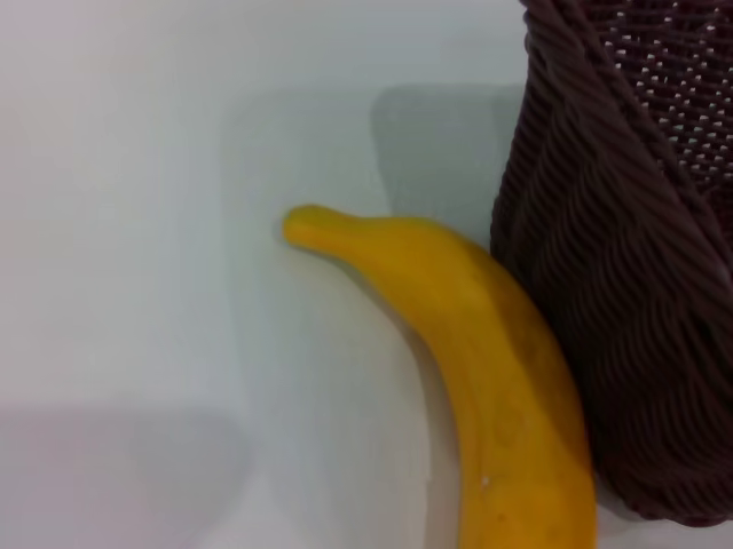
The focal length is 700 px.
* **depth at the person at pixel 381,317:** No person visible.
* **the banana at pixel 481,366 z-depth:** 22.3 centimeters.
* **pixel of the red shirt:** No red shirt visible.
